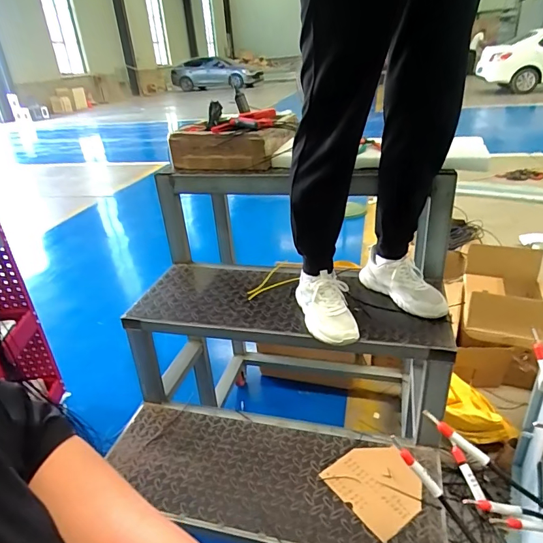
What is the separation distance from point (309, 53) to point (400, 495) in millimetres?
898

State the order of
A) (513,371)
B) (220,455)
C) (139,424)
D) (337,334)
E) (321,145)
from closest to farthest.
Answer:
1. (321,145)
2. (337,334)
3. (220,455)
4. (139,424)
5. (513,371)

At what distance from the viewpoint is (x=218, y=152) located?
107.0 centimetres

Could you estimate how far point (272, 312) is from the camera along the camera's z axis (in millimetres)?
1022

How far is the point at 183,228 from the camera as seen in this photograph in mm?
1253

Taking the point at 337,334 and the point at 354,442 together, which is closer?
the point at 337,334

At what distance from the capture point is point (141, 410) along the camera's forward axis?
1.138 m

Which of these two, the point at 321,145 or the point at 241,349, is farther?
the point at 241,349

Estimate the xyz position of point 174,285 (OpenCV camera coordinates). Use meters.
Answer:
(-0.264, 0.038, 1.144)

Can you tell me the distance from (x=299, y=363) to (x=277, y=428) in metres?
0.726

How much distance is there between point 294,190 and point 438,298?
40.7 cm

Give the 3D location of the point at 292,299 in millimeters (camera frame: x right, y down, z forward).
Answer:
(54, 72, 1060)

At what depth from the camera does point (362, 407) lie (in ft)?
5.605

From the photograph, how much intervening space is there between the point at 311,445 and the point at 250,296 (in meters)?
0.395

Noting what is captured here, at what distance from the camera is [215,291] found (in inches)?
43.66

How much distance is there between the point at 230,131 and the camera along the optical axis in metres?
1.071

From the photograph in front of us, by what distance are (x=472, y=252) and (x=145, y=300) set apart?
5.552 feet

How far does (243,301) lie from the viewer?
1069 mm

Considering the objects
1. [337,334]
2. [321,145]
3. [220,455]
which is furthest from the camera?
[220,455]

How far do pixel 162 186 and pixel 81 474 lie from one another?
0.954 meters

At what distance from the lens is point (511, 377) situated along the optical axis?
1.754 metres

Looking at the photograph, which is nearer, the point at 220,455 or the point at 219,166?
the point at 220,455

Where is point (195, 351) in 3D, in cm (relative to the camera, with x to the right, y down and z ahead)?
(-25.0, 26.3, 138.0)
